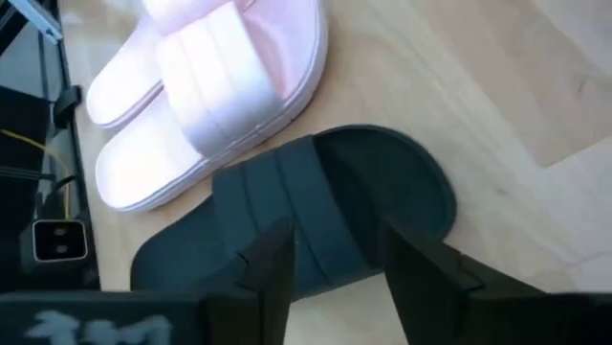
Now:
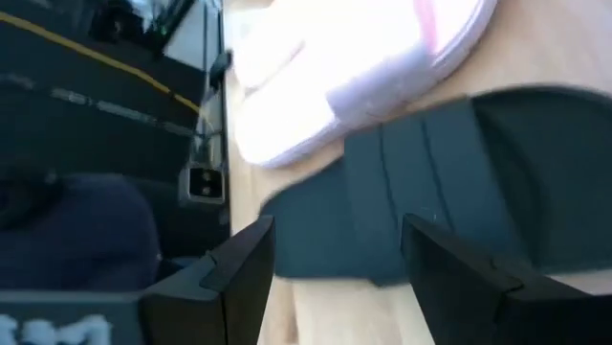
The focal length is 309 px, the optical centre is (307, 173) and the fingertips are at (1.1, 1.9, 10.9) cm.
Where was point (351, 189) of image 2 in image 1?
[223, 225]
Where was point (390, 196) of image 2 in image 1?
[257, 229]
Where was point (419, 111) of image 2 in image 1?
[275, 148]
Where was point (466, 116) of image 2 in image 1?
[311, 153]
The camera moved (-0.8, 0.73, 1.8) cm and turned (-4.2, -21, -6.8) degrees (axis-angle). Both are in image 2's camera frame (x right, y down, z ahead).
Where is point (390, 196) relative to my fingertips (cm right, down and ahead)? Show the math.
Match in image 1: (257, 229)
Lens distortion: small
Without the rotation = (257, 229) rotated by (4.2, 21, 6.8) degrees = (366, 206)
Shift in x = 366 - 390 = -24 px
Pixels from centre = 366 - 307 = 59 px
Depth = (focal length * move right - pixels from centre * move ahead) / shift = (309 * (-0.8) - 59 * 1.8) / (-24) = (-247.2 - 106.2) / (-24) = -353.4 / (-24) = 14.7 cm
Right of the camera = (x - centre x) * depth / focal length = (390 - 307) * 14.7 / 309 = 3.9 cm
Down from the camera = (y - centre y) * depth / focal length = (196 - 173) * 14.7 / 309 = 1.1 cm
Offset = (right, down, depth) - fingertips = (3.9, 1.1, 14.7) - (1.1, 1.9, 10.9) = (2.8, -0.8, 3.8) cm
Between the fingers? no
